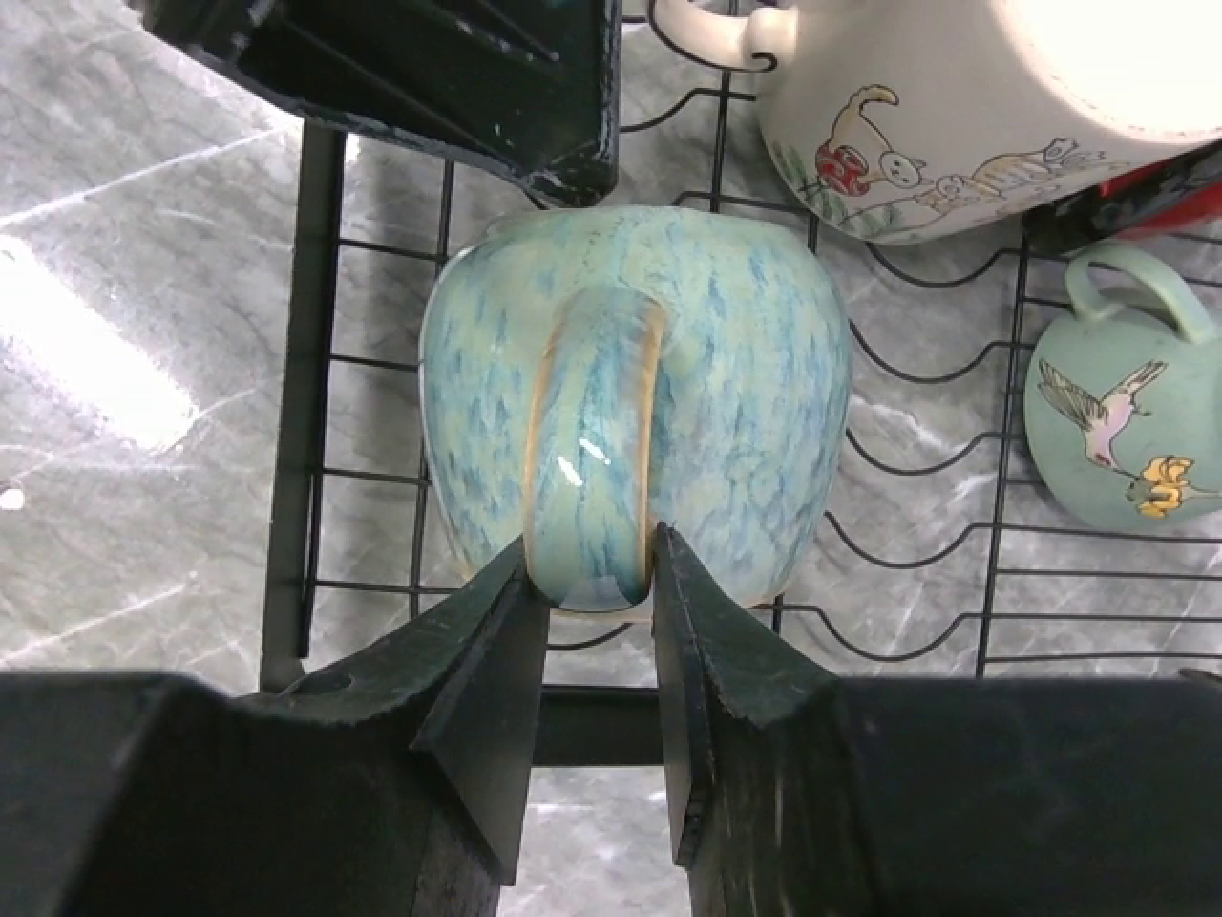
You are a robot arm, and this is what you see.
Q1. I need the actual distance from the small pale teal cup at 1127,411 to the grey-green cup at 726,365, not the on-screen one. No need to be exact. Reply in plain English.
A1. A string stretched from the small pale teal cup at 1127,411 to the grey-green cup at 726,365 would measure 188 mm.

Q2. Jaw opening for the grey-green cup at 726,365? No need to be exact. Reply in plain English.
A2. The width of the grey-green cup at 726,365 is 94 mm.

Q3. What's the distance from my viewpoint to the grey-green cup at 726,365? No need to be exact. Reply in plain English.
A3. Looking through the camera, the grey-green cup at 726,365 is about 144 mm away.

